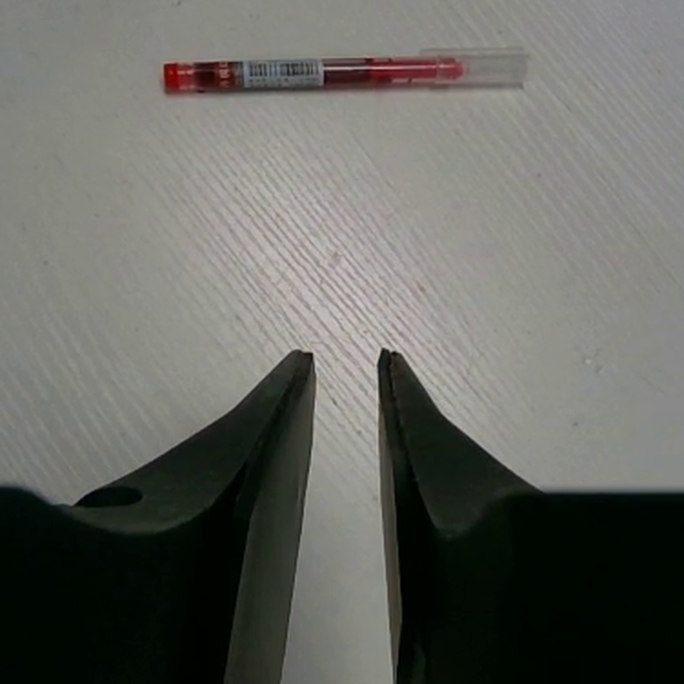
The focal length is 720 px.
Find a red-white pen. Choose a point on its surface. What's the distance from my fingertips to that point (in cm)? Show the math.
Where the fingertips would meet: at (345, 370), depth ≈ 14.9 cm
Red-white pen: at (502, 66), depth ≈ 28.9 cm
Ahead = object depth - fingertip depth = 28.9 - 14.9 = 14.0 cm
Right of the fingertips ≈ 5.8 cm
Down from the fingertips ≈ -10.8 cm
Straight-line distance = √(ahead² + right² + down²) = √(14.0² + 5.8² + (-10.8)²) = 18.6 cm
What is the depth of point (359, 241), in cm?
26.5
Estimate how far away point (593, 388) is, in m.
0.269
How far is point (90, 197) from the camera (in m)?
0.251
